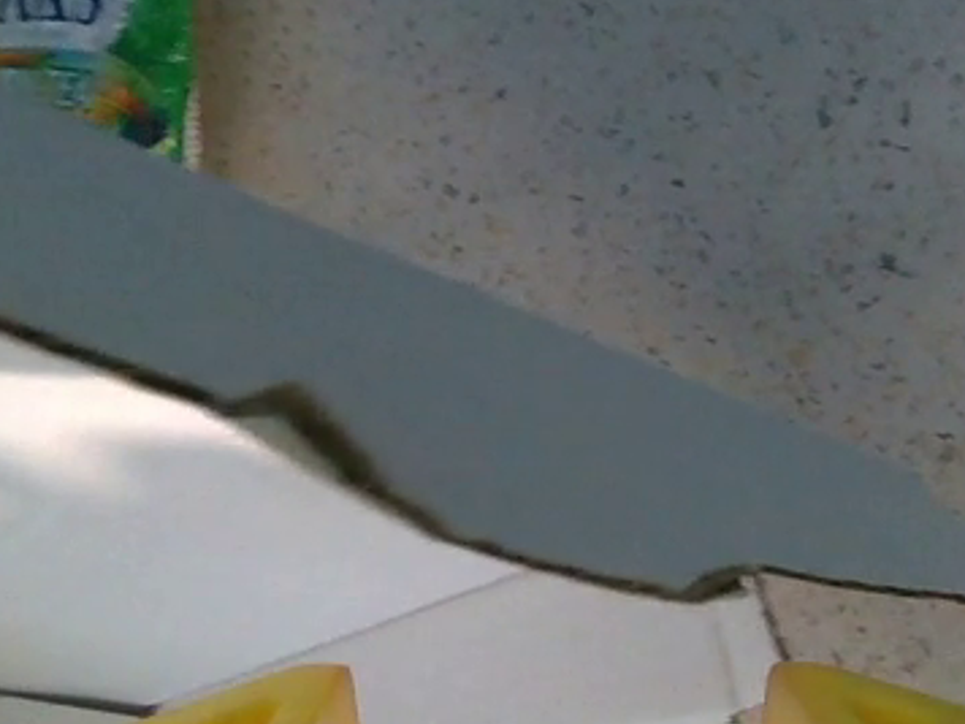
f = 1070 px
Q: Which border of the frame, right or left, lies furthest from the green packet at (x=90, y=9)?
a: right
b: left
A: a
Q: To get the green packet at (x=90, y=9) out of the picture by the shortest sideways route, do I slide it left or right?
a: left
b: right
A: a
